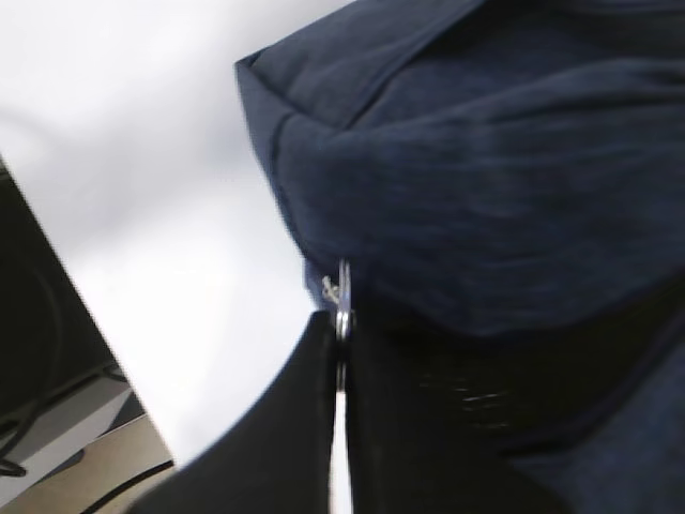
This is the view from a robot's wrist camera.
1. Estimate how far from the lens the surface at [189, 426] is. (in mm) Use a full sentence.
The depth of the surface at [189, 426] is 285 mm.
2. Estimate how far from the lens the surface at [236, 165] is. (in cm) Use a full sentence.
In this image, the depth of the surface at [236, 165] is roughly 27.7 cm.
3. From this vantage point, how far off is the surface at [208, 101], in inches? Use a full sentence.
The distance between the lens and the surface at [208, 101] is 10.7 in.
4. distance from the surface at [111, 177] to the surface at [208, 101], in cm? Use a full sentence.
The Euclidean distance from the surface at [111, 177] to the surface at [208, 101] measures 6.2 cm.
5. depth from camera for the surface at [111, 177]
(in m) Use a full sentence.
The range from the camera to the surface at [111, 177] is 0.268 m.
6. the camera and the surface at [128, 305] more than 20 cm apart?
Yes
